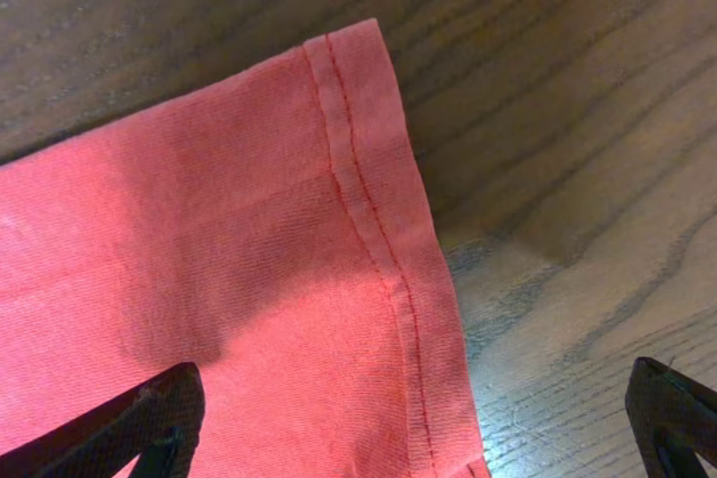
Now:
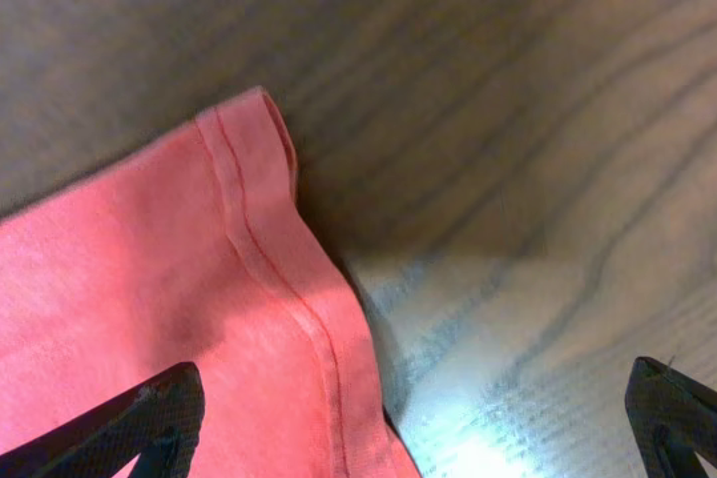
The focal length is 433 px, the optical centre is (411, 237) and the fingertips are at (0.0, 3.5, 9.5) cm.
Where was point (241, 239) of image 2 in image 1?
[346, 174]
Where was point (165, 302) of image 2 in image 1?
[252, 235]
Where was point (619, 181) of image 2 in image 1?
[716, 161]
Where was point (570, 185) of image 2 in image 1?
[666, 160]
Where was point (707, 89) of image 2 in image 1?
out of view
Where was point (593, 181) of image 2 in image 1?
[691, 158]
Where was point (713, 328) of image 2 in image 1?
out of view
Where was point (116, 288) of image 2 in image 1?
[198, 215]
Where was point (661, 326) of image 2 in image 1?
out of view
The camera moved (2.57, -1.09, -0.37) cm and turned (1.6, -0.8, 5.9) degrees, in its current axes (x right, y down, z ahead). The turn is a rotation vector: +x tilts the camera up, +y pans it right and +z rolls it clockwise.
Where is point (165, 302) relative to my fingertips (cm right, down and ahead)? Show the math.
Same point in image 1: (252, 235)
Lens distortion: small
Without the rotation = (252, 235) rotated by (-1.6, 0.8, -5.9) degrees = (260, 263)
Disparity in x = 260 - 165 = 95 px
Pixels from centre = 260 - 411 = -151 px
Depth = (focal length * move right - pixels from centre * move ahead) / disparity = (433 * 2.57 - (-151) * (-0.37)) / 95 = (1112.81 - 55.87) / 95 = 1056.94 / 95 = 11.1 cm
Right of the camera = (x - centre x) * depth / focal length = (165 - 411) * 11.1 / 433 = -6.3 cm
Down from the camera = (y - centre y) * depth / focal length = (302 - 237) * 11.1 / 433 = 1.7 cm
Offset = (right, down, depth) - fingertips = (-6.3, 1.7, 11.1) - (0.0, 3.5, 9.5) = (-6.3, -1.8, 1.6) cm
Between the fingers? no
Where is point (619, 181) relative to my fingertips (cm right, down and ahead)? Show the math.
Same point in image 1: (716, 161)
Lens distortion: small
Without the rotation = (716, 161) rotated by (-1.6, 0.8, -5.9) degrees = (715, 141)
Disparity in x = 715 - 619 = 96 px
Pixels from centre = 715 - 411 = 304 px
Depth = (focal length * move right - pixels from centre * move ahead) / disparity = (433 * 2.57 - 304 * (-0.37)) / 96 = (1112.81 - (-112.48)) / 96 = 1225.29 / 96 = 12.8 cm
Right of the camera = (x - centre x) * depth / focal length = (619 - 411) * 12.8 / 433 = 6.1 cm
Down from the camera = (y - centre y) * depth / focal length = (181 - 237) * 12.8 / 433 = -1.7 cm
Offset = (right, down, depth) - fingertips = (6.1, -1.7, 12.8) - (0.0, 3.5, 9.5) = (6.1, -5.2, 3.3) cm
Between the fingers? no
